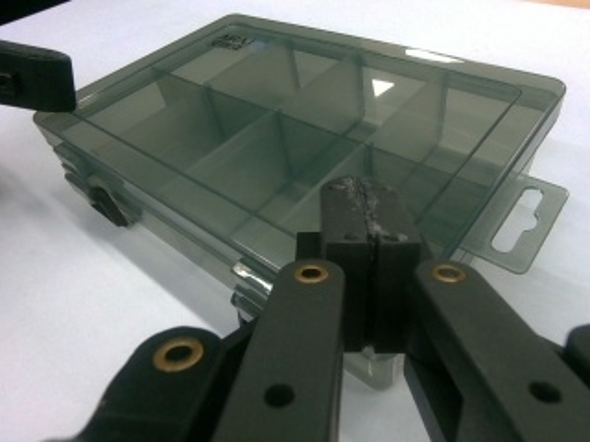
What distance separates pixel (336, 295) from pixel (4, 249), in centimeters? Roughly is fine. 20cm
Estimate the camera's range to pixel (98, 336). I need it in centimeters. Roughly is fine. 16cm
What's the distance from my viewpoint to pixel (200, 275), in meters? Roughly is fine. 0.17m
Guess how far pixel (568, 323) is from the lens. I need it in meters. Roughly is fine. 0.13m
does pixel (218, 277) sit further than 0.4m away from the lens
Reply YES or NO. NO
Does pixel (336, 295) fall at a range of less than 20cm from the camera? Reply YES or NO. YES
